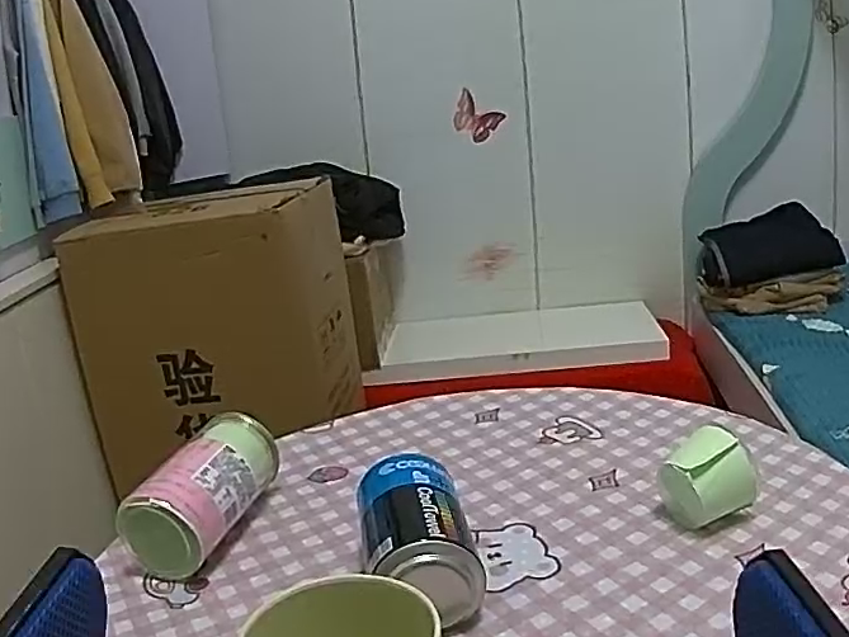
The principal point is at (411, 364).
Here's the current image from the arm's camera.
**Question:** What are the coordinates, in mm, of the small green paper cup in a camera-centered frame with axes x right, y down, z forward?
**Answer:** [185, 89, 465]

